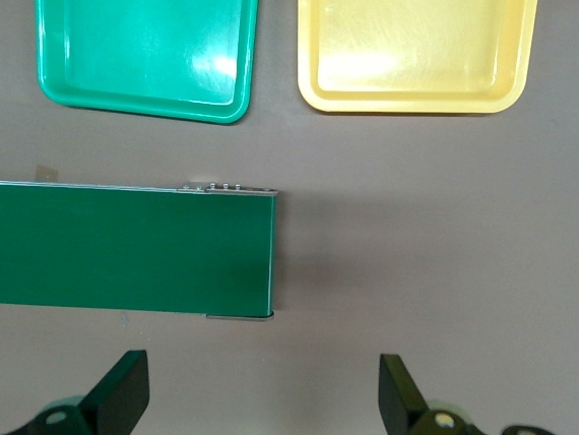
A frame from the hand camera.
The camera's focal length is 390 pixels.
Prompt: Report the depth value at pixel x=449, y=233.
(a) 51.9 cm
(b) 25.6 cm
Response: a

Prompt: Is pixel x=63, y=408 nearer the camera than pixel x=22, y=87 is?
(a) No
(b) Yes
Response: b

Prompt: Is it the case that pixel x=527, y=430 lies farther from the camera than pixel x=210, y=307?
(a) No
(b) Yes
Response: a

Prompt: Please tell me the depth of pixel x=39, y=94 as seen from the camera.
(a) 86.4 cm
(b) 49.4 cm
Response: b

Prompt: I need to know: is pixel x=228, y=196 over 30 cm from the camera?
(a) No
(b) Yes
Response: b

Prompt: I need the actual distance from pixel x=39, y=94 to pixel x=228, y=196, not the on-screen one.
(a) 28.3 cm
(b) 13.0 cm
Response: a

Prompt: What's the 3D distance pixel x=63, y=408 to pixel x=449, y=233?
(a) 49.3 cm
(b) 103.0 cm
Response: a

